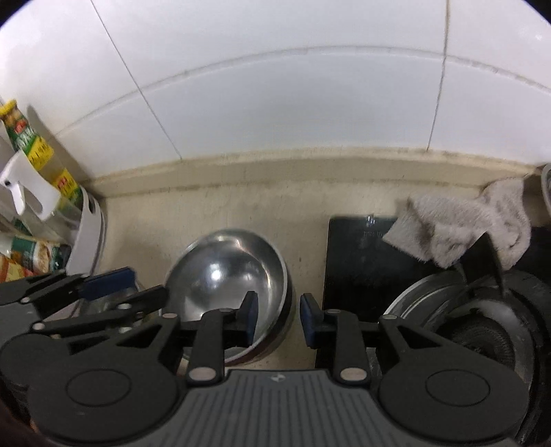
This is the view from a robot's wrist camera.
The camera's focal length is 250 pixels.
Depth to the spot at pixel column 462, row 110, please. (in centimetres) 20
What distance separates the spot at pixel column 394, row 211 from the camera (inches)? 11
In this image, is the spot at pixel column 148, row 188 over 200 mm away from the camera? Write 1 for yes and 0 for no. 1
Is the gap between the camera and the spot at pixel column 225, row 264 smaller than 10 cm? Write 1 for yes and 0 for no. 0
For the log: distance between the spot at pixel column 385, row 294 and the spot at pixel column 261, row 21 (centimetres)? 28
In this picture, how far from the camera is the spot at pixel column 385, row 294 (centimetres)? 23
